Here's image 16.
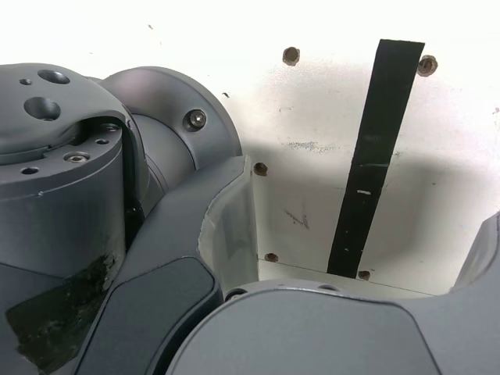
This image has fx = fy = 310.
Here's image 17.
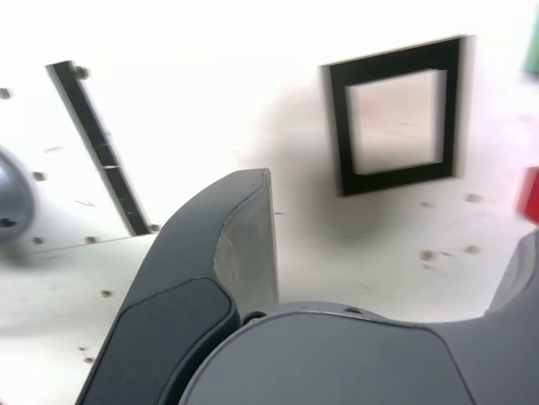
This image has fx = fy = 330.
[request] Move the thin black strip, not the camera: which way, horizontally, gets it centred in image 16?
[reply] Left
